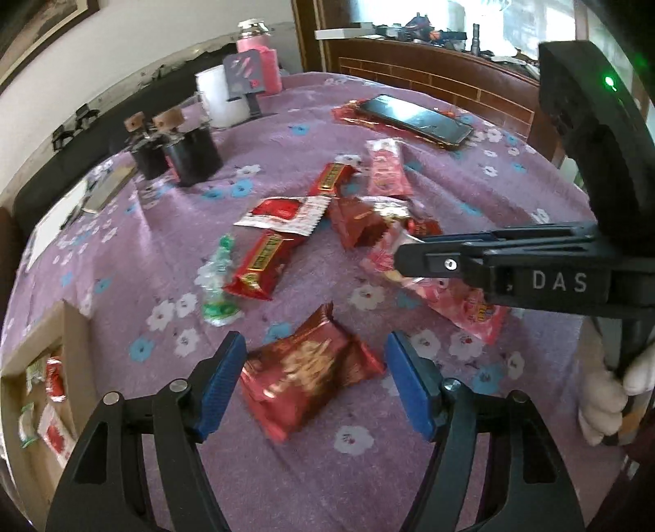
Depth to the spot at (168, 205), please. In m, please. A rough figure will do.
approx. 0.23m
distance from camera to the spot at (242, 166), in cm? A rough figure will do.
approx. 25cm
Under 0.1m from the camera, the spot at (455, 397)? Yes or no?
yes
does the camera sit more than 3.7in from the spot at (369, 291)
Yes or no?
yes
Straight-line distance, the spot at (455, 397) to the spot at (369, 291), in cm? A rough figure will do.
approx. 9cm
